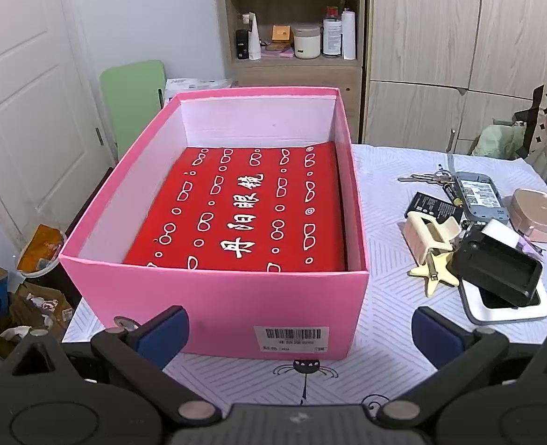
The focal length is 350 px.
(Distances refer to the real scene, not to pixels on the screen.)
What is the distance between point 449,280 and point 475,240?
1.97 inches

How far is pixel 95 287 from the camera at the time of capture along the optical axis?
0.217m

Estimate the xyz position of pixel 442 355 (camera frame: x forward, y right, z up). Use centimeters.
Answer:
(10.4, 5.8, -4.6)

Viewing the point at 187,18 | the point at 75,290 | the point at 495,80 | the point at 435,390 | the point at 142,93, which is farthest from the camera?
the point at 142,93

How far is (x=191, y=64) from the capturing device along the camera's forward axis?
4.767 ft

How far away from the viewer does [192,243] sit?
31.8cm

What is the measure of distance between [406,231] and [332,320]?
16.7cm

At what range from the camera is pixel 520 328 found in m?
0.243

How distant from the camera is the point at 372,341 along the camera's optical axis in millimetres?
261

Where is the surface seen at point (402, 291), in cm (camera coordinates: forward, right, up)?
(29.5, 11.5, -6.2)

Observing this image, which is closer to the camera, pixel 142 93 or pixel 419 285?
pixel 419 285

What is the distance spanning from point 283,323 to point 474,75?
119.2 cm

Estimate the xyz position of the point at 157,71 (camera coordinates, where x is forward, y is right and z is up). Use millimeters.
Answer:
(1458, -547, 698)

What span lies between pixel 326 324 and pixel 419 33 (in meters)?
1.089

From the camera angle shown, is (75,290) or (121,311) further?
(75,290)

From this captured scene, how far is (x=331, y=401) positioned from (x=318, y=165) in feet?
0.826

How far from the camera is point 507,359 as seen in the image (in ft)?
0.241

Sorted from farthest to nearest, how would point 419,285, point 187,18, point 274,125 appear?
point 187,18, point 274,125, point 419,285

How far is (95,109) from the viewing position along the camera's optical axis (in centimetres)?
157.3

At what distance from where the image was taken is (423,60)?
1004 mm

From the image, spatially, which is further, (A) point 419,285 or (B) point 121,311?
(A) point 419,285

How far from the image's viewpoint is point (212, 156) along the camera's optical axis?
1.384 feet

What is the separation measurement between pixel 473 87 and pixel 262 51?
0.782m
